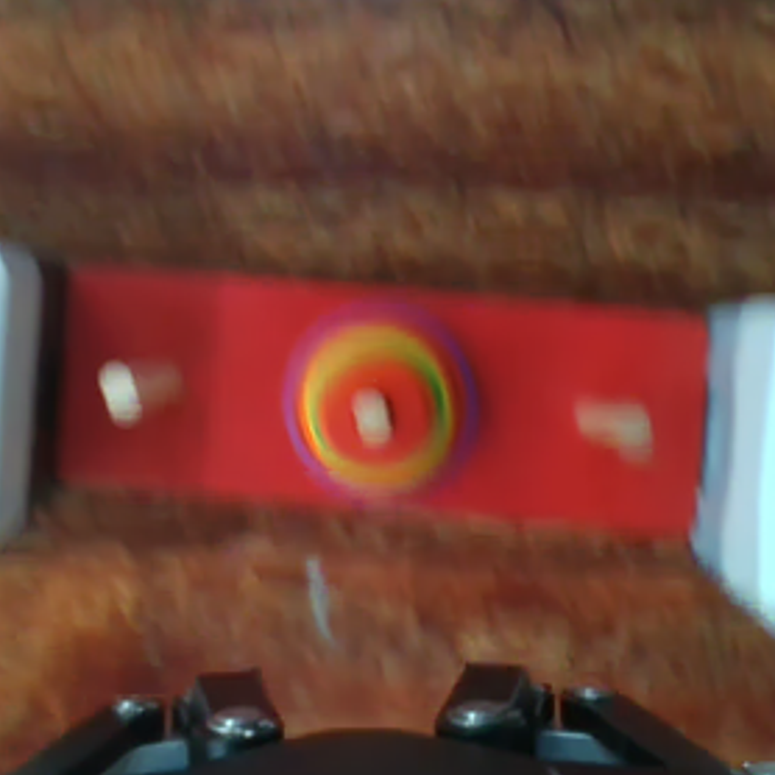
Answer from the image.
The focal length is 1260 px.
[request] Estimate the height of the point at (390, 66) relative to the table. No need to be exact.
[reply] Roughly 0 cm.
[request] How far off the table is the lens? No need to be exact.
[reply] Roughly 36 cm.
